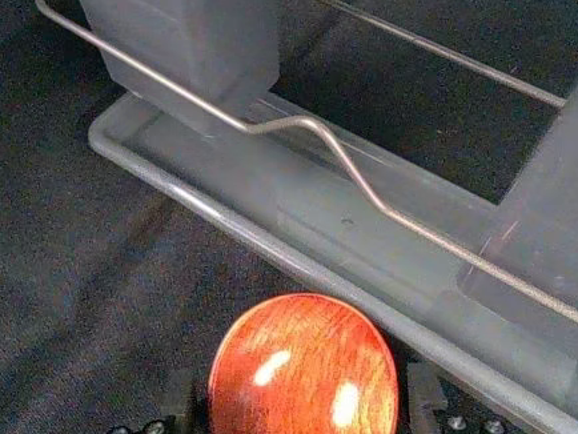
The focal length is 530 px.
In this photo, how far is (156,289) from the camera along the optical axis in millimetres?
209

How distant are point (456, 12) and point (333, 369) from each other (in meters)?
0.215

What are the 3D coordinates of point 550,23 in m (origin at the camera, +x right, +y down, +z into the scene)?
(0.143, -0.106, 0.286)

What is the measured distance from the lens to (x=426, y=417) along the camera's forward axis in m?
0.145

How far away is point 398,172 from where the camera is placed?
0.220 meters

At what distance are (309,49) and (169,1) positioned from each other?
0.143 metres

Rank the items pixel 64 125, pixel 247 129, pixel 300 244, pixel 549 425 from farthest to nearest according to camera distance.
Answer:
pixel 64 125 → pixel 300 244 → pixel 549 425 → pixel 247 129

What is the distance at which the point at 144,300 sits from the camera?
207 millimetres

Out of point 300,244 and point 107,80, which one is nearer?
point 300,244

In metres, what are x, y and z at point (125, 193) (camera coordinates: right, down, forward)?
(-0.072, -0.010, 0.229)

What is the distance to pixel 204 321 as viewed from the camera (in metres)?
0.203

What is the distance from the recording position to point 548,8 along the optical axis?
0.290 meters

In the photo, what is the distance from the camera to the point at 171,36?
15.3cm

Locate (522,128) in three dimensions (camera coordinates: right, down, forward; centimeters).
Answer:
(11.1, -4.2, 25.2)

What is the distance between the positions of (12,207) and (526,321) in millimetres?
205

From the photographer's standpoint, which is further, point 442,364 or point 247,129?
point 442,364

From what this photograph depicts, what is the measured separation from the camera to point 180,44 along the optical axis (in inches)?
6.06

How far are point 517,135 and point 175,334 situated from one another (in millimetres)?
179

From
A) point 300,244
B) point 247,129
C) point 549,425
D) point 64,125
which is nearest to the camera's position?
point 247,129

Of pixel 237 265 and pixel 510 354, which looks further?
pixel 237 265

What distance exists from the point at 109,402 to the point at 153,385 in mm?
16

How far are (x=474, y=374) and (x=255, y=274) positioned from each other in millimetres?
87

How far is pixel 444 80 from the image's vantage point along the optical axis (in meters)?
0.265
